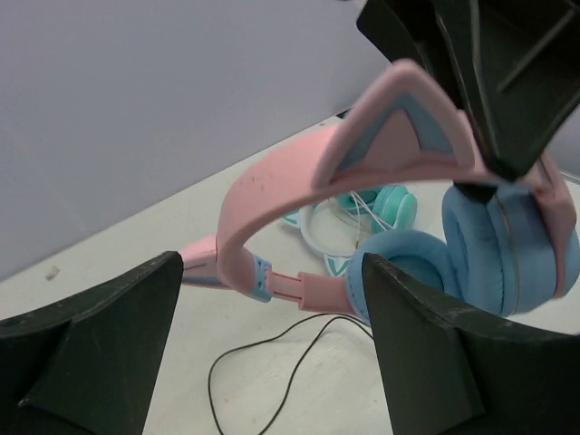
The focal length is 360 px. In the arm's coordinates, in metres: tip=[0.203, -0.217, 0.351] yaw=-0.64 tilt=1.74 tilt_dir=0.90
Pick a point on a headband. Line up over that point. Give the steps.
Headband: at (254, 186)
Going straight down, the gripper lands at: (270, 260)
Offset right in the image ≈ -0.003 m
Offset up in the image ≈ 0.016 m
Image right, in the arm's axes = (cos(yaw), sin(yaw)) = (cos(-0.64), sin(-0.64)) = (0.802, -0.597)
Image up, in the arm's axes = (-sin(yaw), cos(yaw)) = (0.597, 0.802)
Move = offset right × image right + offset up × image up = -0.003 × (0.802, -0.597) + 0.016 × (0.597, 0.802) = (0.007, 0.015) m
Goal = tip + move = (0.203, -0.217) + (0.007, 0.015) = (0.210, -0.202) m
Length of the move = √(0.007² + 0.015²) = 0.017 m
Already lined up (within 0.02 m)? 0.017 < 0.02, so yes
